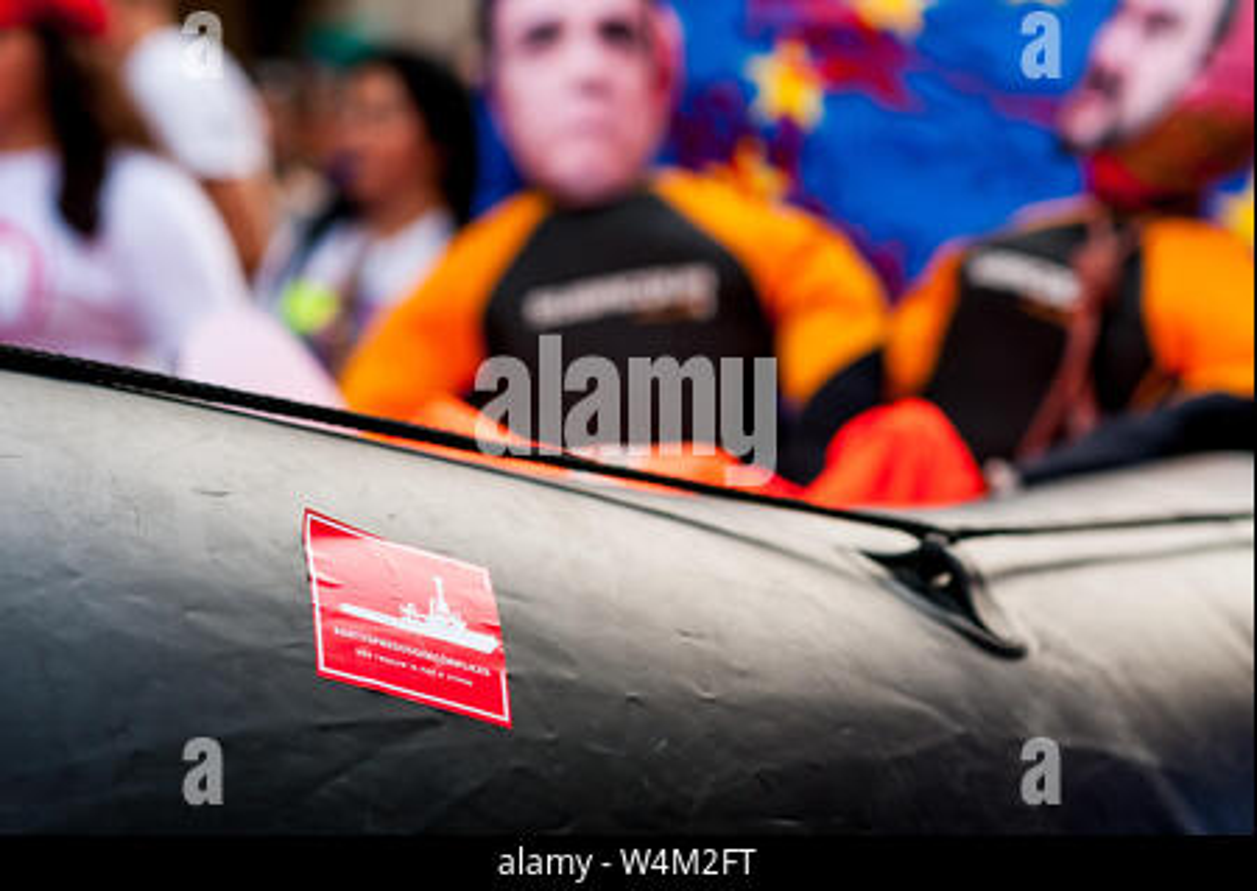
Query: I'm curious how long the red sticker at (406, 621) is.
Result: 0.17 m
